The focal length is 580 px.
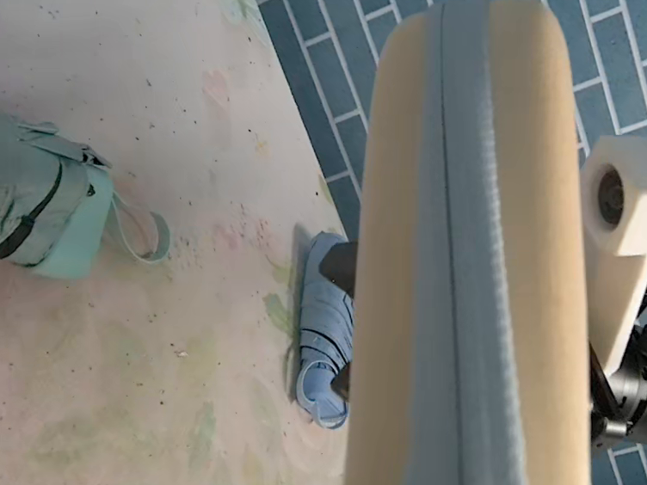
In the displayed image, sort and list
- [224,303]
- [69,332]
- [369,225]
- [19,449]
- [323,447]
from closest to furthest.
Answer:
[369,225] < [19,449] < [69,332] < [224,303] < [323,447]

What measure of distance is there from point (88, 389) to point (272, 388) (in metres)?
0.166

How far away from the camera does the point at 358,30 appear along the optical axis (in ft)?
2.235

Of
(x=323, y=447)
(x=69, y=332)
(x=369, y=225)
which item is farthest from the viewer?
(x=323, y=447)

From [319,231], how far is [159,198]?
0.788 ft

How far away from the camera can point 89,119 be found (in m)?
0.378

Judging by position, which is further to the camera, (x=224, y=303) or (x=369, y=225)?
(x=224, y=303)

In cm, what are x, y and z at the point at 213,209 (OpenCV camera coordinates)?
(-7.6, -2.4, 46.5)

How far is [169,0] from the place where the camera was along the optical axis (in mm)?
486

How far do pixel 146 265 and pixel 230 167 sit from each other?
134 millimetres

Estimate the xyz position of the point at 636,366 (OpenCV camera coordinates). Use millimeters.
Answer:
(145, 55, 247)

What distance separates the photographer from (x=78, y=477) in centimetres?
31.3

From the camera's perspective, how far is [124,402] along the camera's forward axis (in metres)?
0.348

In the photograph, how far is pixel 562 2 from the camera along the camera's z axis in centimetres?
59.3

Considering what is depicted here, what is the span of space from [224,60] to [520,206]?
49.4 cm

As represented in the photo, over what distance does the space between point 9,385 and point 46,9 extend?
199 millimetres

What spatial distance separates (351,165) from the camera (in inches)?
28.98

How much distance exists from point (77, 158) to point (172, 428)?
157 millimetres

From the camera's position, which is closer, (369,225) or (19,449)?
(369,225)

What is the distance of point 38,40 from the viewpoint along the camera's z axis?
360mm

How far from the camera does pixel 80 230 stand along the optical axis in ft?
1.008

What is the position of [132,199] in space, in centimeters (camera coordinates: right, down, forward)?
(-11.0, -2.6, 39.1)

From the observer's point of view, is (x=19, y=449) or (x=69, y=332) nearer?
(x=19, y=449)
